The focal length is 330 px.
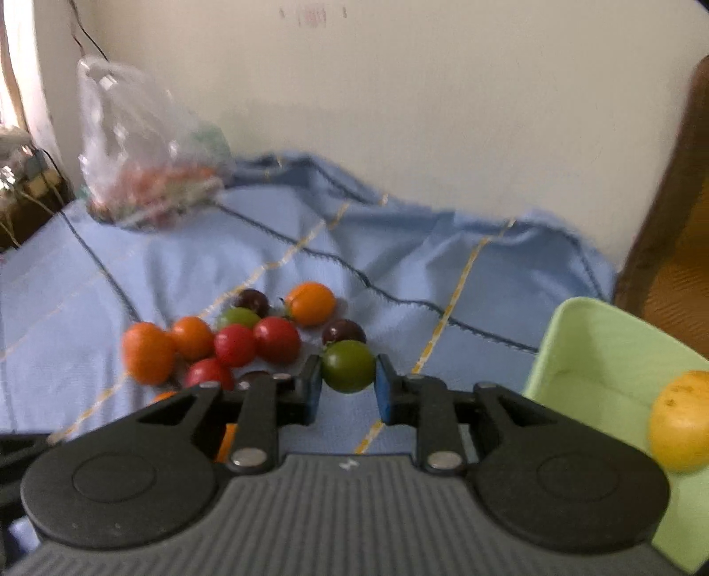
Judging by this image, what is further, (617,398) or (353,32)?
(353,32)

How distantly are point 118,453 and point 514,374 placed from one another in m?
0.211

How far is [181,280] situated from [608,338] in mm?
335

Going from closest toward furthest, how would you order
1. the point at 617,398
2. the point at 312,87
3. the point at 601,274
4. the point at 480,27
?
1. the point at 617,398
2. the point at 480,27
3. the point at 601,274
4. the point at 312,87

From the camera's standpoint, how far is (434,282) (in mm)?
253

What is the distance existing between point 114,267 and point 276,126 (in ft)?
0.810

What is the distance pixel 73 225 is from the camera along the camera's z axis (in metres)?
0.373

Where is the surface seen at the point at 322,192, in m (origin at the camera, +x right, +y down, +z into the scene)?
(-0.027, -0.101, 0.354)

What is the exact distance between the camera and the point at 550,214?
0.254 m

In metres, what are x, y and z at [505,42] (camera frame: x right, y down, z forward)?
(0.124, -0.190, 0.185)

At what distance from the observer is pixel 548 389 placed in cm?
17.5

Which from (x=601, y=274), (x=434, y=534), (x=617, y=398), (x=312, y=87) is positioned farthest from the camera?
(x=312, y=87)

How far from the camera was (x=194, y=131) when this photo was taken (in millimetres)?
334

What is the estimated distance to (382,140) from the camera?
0.305 metres

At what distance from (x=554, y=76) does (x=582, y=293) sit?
7.35 inches

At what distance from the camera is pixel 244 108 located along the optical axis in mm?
360

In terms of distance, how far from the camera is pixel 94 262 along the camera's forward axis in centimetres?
29.6

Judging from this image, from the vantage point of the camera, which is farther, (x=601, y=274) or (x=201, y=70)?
(x=201, y=70)

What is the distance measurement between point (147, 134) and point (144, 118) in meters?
0.020

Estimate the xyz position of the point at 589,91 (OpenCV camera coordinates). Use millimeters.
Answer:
(187, -149, 170)

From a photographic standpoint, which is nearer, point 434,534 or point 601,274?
point 434,534

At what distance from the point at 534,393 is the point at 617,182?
210mm

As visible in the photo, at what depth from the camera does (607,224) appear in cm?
22.5
